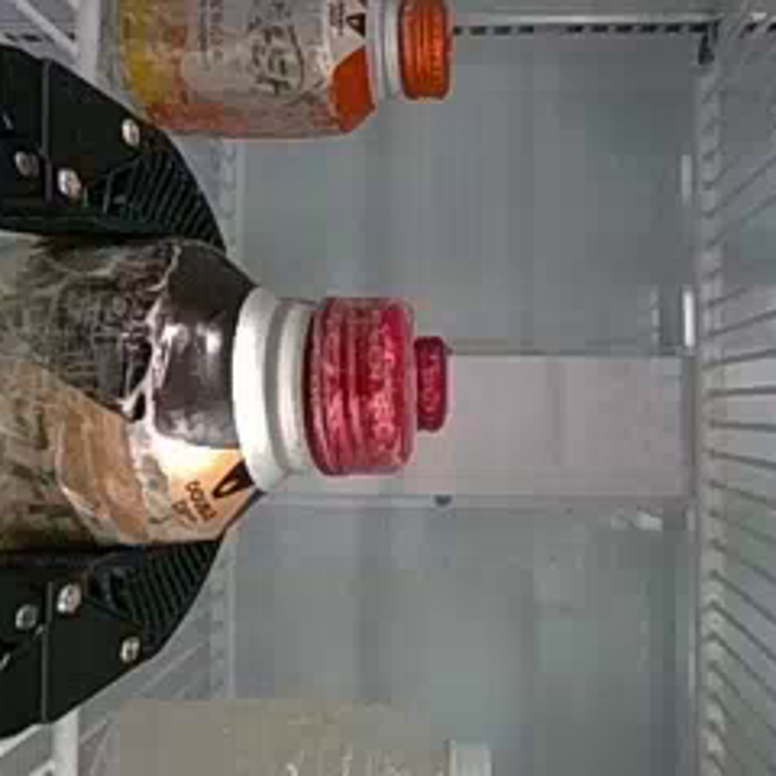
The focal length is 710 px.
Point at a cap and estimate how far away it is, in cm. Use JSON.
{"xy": [370, 383], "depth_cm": 14.1}
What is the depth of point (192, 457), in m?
0.140
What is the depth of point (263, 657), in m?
0.428
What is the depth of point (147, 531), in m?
0.146
